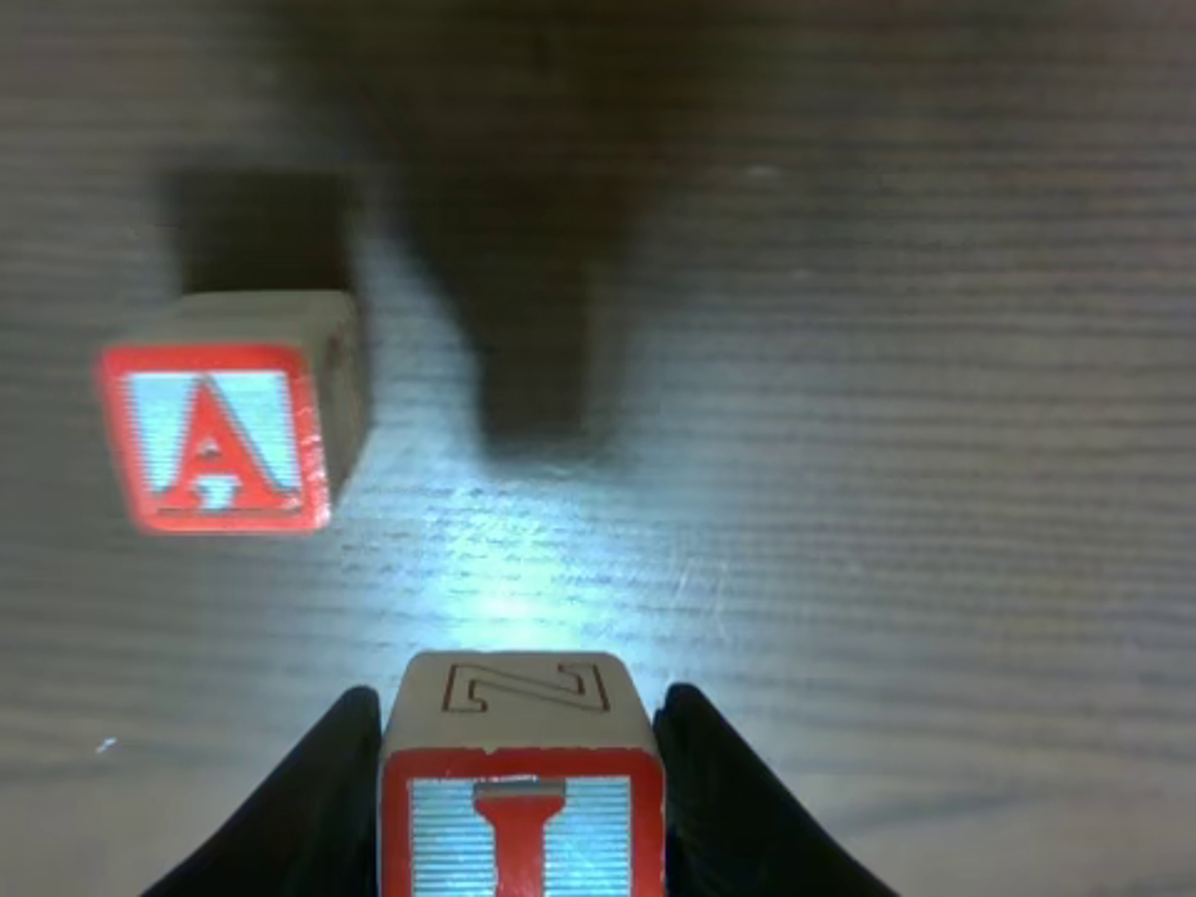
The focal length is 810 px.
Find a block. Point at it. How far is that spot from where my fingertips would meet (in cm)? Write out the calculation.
Where the fingertips would meet: pixel (499, 735), depth ≈ 9.5 cm
Block: pixel (232, 384), depth ≈ 10.9 cm
Ahead = object depth - fingertip depth = 10.9 - 9.5 = 1.4 cm
Right of the fingertips ≈ -3.6 cm
Down from the fingertips ≈ -4.2 cm
Distance = sqrt(ahead^2 + right^2 + down^2) = sqrt(1.4^2 + (-3.6)^2 + (-4.2)^2) = 5.7 cm
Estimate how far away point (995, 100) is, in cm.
11.9
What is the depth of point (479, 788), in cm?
7.3
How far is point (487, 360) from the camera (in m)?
0.138
